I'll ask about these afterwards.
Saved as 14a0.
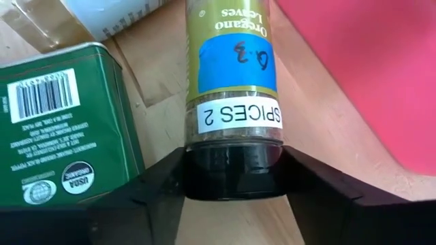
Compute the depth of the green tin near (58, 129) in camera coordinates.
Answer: 0.094 metres
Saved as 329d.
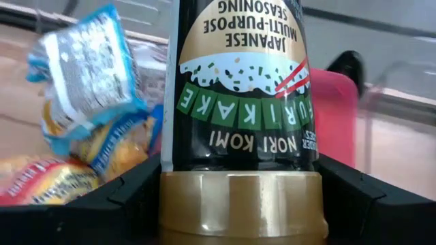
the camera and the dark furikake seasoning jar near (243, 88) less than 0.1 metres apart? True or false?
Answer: True
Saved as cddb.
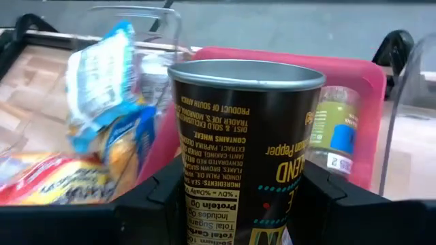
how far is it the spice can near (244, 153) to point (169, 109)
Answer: 0.183 metres
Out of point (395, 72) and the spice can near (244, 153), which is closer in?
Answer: The spice can near (244, 153)
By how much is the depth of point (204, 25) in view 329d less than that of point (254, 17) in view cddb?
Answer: 1.202 metres
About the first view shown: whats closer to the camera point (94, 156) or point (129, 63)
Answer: Point (94, 156)
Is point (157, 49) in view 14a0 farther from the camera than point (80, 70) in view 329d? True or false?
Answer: False
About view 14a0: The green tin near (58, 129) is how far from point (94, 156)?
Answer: 0.020 metres
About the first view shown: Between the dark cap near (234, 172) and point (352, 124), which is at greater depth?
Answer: Point (352, 124)
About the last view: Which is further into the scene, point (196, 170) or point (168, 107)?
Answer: Point (168, 107)
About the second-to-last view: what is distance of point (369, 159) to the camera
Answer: 0.283 metres
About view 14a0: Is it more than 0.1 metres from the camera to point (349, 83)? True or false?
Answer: True
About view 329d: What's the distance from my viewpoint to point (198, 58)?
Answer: 0.079 metres
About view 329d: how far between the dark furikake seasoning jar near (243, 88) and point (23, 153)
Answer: 0.338 metres
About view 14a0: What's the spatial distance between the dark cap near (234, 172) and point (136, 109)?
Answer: 0.078 metres
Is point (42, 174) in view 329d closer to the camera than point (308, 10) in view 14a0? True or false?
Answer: False
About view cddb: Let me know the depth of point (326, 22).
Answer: 1.129 metres
